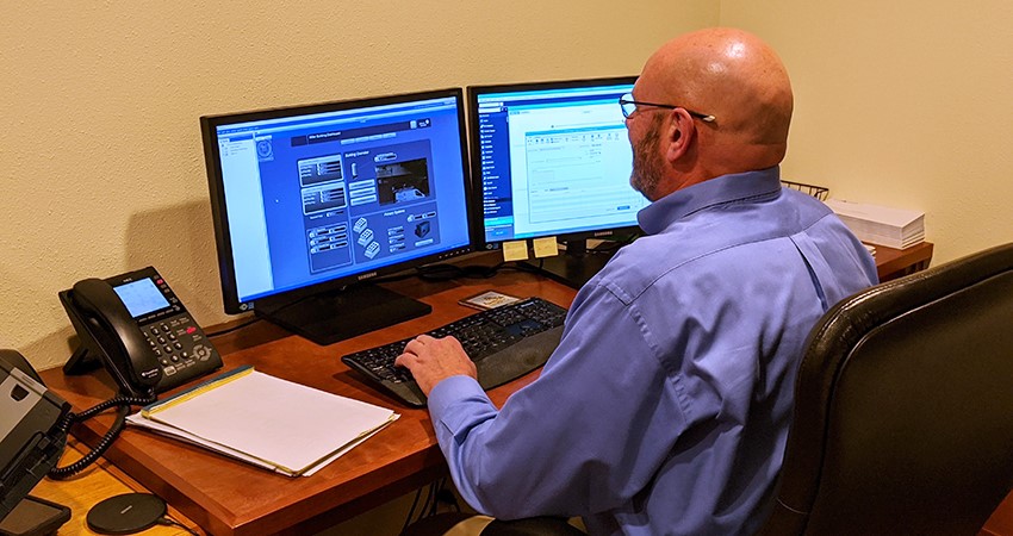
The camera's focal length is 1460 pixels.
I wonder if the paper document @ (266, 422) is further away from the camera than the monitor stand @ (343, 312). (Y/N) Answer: N
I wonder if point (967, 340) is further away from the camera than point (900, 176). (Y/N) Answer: N
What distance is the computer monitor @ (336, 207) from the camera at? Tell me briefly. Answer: Estimated at 2.30 m.
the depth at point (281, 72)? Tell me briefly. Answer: Approximately 2.38 m.
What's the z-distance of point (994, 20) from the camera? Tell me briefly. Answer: Roughly 2.64 m from the viewpoint.
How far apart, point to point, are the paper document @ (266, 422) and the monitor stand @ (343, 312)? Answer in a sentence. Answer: I get 0.41 m.
